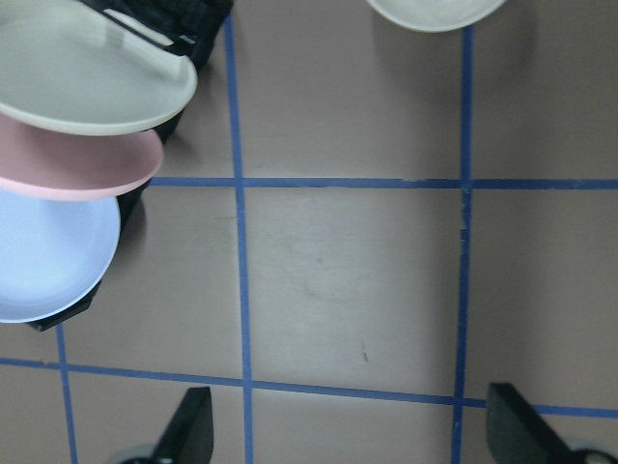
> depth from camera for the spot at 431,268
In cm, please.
47.7 cm
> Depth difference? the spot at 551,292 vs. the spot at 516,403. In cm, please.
33.4 cm
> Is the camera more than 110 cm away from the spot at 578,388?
no
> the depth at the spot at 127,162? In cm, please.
41.3 cm
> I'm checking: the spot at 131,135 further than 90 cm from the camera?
no
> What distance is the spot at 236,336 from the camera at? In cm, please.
52.5 cm
